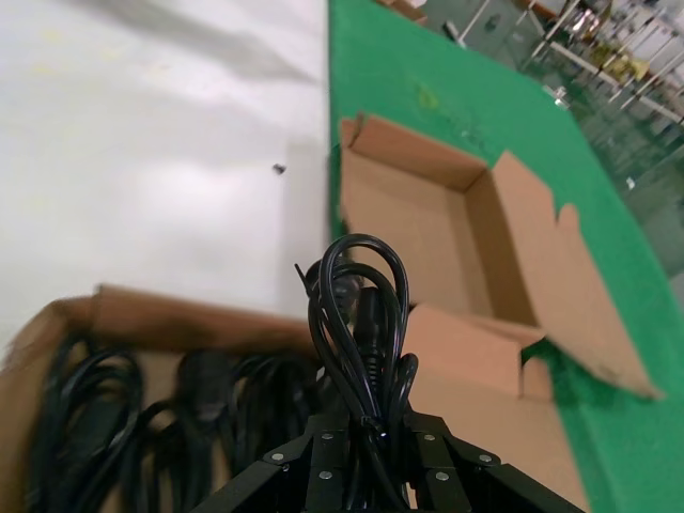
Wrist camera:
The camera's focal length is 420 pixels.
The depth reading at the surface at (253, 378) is 10.4in.
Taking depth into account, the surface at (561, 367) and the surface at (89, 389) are 17.2in apart.
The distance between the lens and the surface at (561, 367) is 17.6in.
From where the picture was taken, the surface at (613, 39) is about 157.4in away.
